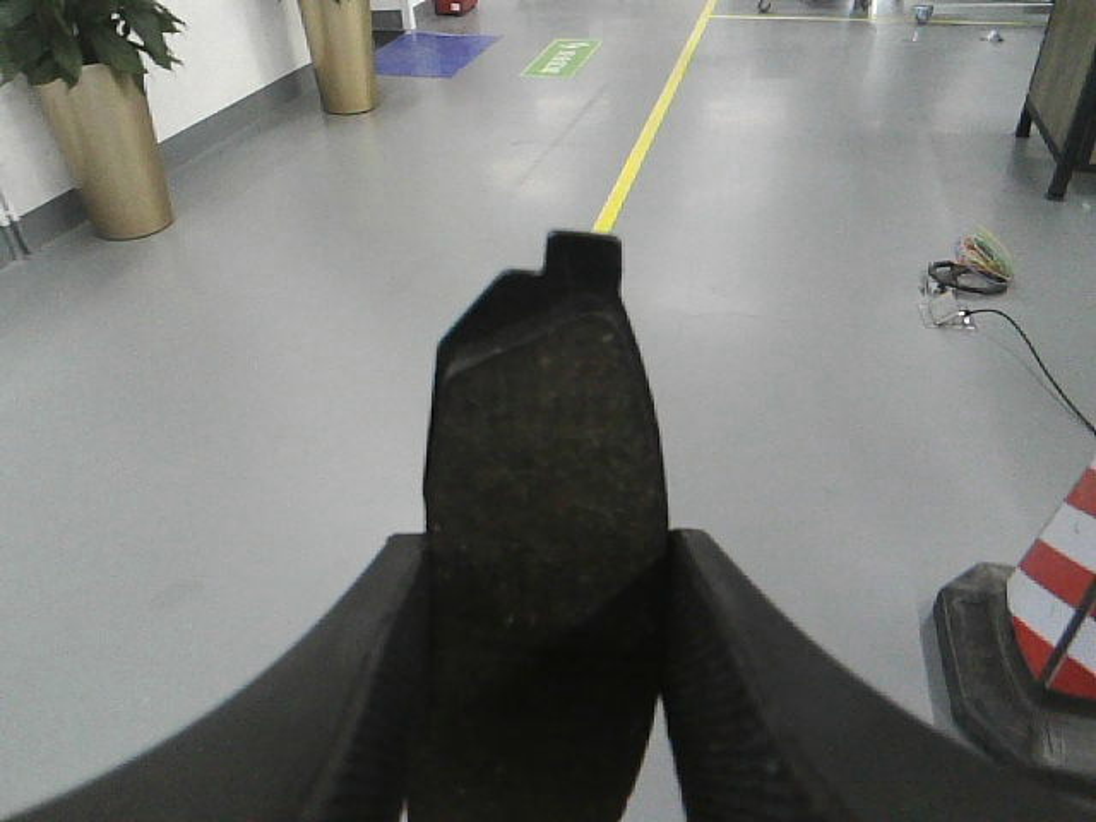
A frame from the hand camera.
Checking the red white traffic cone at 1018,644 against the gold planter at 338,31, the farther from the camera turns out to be the gold planter.
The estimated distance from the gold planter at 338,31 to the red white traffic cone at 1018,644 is 337.8 centimeters.
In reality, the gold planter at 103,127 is 26.4 centimeters wide.
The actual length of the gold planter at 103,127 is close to 52.0 centimeters.
